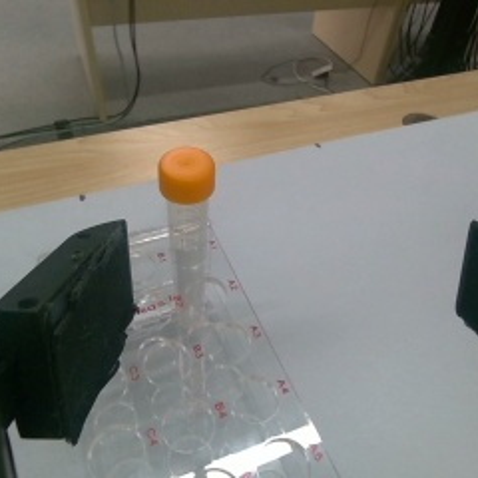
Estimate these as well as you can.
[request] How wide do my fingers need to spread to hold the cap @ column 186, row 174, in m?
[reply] Maybe 0.021 meters.
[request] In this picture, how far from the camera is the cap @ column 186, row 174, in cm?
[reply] 15.3 centimeters.
